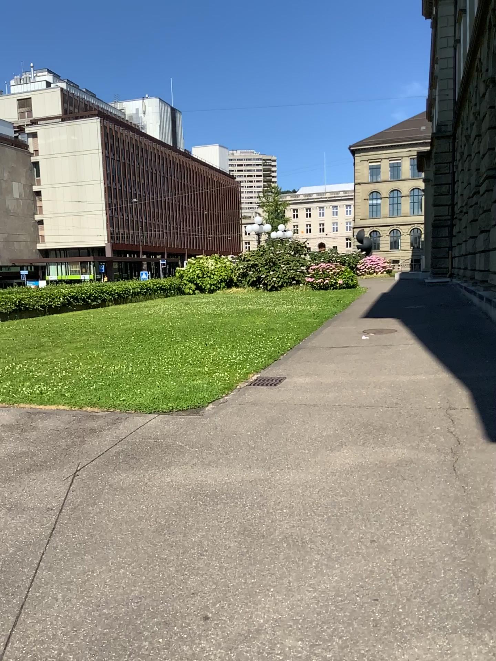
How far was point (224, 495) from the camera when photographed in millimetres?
3471

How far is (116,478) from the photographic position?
152 inches

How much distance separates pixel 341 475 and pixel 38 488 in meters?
2.03

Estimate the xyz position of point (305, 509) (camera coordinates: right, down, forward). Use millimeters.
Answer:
(344, 1101, 3258)

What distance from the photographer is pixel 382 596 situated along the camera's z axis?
2361 mm

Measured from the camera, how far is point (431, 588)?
2.40 m

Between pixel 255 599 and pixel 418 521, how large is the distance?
112cm

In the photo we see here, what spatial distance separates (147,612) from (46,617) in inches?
16.9

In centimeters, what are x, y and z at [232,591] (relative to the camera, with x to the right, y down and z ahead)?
(-6, 119, 244)

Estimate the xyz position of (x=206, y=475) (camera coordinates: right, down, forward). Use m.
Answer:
(-0.28, 1.07, 3.88)

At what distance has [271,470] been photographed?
3920 millimetres

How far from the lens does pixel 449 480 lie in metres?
3.53

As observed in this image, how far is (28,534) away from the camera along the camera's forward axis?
10.2 feet

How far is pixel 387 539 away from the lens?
2850 millimetres

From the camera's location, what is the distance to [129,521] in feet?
10.5
